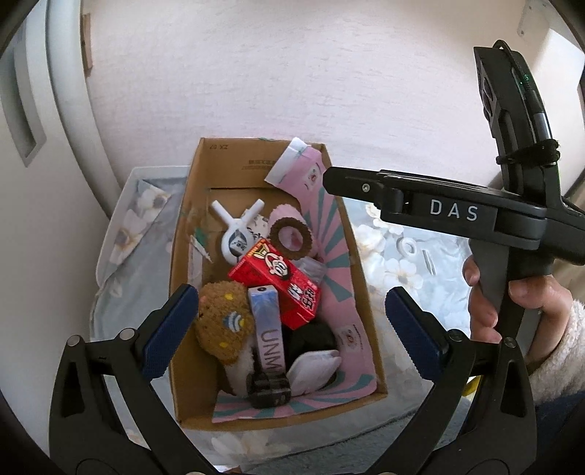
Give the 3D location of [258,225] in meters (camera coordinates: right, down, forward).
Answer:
(-0.045, -0.019, 0.309)

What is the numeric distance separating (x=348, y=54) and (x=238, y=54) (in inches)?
5.07

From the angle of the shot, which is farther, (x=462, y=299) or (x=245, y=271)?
(x=462, y=299)

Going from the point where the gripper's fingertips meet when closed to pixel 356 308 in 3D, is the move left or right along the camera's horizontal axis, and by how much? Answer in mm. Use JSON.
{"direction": "right", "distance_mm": 60}

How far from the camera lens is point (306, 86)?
9.10 inches

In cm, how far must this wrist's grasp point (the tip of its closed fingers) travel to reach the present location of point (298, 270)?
10.7

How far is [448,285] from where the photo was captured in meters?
0.333

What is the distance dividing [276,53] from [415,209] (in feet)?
0.748

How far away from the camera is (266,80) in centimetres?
21.5

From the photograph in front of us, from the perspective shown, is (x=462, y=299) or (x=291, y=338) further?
(x=462, y=299)

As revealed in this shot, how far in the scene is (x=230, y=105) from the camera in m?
0.233

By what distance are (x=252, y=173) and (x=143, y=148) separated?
0.563ft

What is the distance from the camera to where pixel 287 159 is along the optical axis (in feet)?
1.008

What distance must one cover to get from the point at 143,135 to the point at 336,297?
1.045ft

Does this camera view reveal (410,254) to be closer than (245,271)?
No

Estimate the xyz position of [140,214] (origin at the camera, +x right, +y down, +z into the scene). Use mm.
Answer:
(-233, -38, 292)

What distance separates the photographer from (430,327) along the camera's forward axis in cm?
7.3

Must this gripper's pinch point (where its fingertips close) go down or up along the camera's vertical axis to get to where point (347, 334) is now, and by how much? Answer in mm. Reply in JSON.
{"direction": "down", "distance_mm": 56}

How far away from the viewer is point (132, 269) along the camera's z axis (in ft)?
0.829

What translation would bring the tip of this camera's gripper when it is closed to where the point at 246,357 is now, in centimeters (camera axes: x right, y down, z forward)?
(-3.9, 7.0, 4.8)

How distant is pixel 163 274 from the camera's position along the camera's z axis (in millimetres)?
263

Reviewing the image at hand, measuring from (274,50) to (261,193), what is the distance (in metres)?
0.216

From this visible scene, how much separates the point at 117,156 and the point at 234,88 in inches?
8.08

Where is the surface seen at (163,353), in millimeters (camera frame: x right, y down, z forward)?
(-52, 46, 72)

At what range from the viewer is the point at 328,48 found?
188 mm
